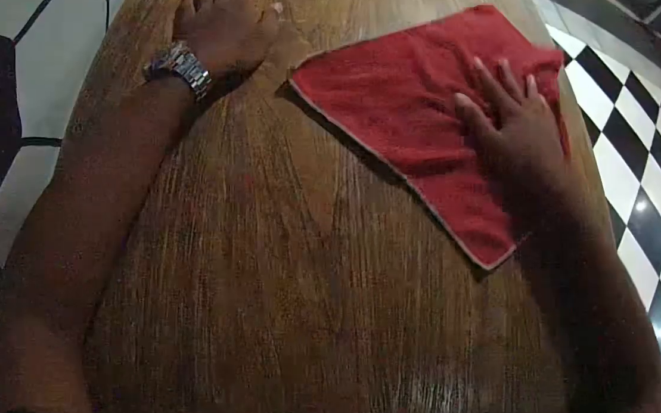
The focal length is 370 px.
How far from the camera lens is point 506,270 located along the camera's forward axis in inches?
12.57

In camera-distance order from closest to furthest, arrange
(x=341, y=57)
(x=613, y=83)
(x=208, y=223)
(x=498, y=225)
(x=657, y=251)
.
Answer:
(x=208, y=223)
(x=498, y=225)
(x=341, y=57)
(x=657, y=251)
(x=613, y=83)

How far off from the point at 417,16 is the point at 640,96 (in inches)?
98.66

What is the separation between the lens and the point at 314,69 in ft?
1.190

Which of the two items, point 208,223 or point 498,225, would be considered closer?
point 208,223

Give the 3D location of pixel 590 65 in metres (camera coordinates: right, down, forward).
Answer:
(1.573, -0.952, 1.747)

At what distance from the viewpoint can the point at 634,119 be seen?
1.633m

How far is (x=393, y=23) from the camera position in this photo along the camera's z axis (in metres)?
0.409

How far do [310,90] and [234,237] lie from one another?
162 millimetres

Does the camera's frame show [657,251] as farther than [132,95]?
Yes

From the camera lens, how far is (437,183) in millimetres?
341

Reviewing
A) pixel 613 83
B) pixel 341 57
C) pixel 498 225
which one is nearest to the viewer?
pixel 498 225

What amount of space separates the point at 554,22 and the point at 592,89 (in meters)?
0.616

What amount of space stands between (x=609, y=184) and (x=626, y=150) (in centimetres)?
37.6

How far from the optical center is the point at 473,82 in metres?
0.382

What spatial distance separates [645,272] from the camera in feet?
4.076

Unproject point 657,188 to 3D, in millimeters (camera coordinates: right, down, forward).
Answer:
(1816, -176, 1446)

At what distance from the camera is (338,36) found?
387 millimetres

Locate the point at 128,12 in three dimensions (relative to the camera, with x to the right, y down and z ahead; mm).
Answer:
(-259, -250, 363)

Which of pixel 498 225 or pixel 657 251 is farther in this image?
pixel 657 251

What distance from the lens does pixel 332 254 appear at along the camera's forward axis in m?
0.304

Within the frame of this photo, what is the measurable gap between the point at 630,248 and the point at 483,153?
1.567 metres

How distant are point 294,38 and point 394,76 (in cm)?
11.9
